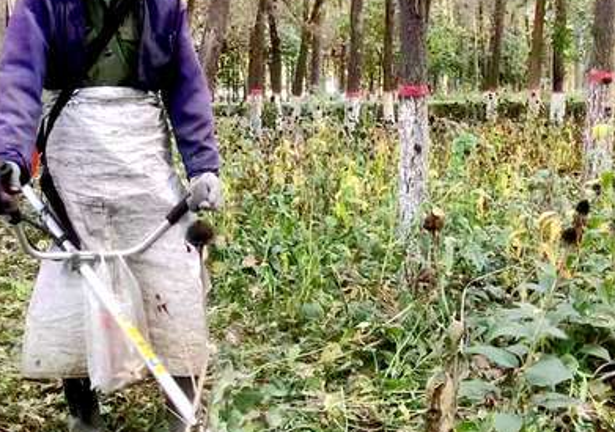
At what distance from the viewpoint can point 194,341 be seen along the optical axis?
3.44 m

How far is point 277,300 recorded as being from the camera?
16.2 feet

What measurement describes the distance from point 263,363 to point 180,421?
87 centimetres

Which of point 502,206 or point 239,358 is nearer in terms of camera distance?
point 239,358

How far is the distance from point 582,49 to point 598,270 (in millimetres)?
23814

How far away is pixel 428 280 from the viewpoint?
409 centimetres

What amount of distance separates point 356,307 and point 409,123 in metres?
1.71

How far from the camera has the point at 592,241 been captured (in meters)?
4.40

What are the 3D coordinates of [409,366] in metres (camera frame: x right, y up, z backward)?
(0.48, -0.70, -4.03)

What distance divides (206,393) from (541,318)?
1434 mm

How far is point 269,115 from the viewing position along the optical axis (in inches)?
694

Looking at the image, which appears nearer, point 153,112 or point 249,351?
point 153,112

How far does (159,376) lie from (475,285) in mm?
2302

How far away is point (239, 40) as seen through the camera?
102 feet

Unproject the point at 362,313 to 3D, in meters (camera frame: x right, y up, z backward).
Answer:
(0.29, -0.51, -4.50)

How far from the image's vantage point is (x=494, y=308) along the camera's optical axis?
12.8 ft

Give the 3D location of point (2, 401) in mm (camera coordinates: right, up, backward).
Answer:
(-1460, -887, -4005)

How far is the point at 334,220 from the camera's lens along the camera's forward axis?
17.9ft

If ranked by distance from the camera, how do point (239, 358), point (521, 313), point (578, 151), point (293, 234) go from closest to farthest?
point (521, 313) → point (239, 358) → point (293, 234) → point (578, 151)

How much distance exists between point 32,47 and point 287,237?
8.38ft

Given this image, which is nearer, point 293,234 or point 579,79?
point 293,234

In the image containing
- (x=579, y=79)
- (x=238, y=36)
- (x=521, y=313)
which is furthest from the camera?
(x=579, y=79)

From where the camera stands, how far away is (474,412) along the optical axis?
3208mm
